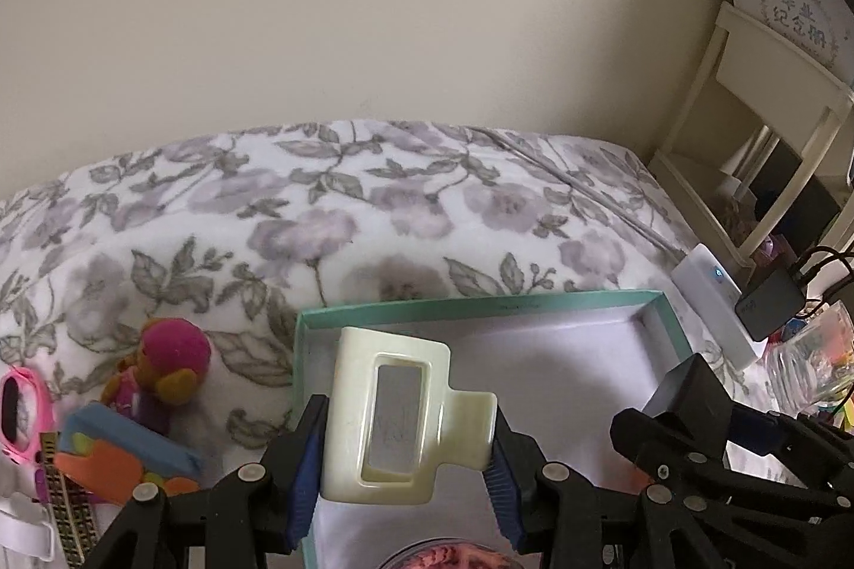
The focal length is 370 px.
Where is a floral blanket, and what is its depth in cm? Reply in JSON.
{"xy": [282, 212], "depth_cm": 23.9}
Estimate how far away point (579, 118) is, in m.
0.370
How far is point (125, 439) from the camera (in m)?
0.114
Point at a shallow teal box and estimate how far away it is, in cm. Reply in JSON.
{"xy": [520, 299], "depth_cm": 18.5}
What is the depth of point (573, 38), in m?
0.285
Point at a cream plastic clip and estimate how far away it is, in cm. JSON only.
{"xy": [401, 414], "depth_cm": 10.2}
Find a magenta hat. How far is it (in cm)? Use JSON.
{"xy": [178, 345], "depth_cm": 14.6}
